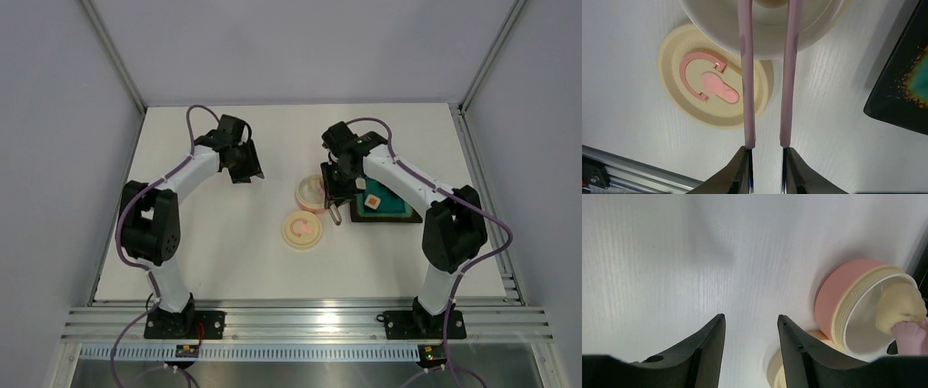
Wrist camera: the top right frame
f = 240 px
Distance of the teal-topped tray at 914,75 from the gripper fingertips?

0.132m

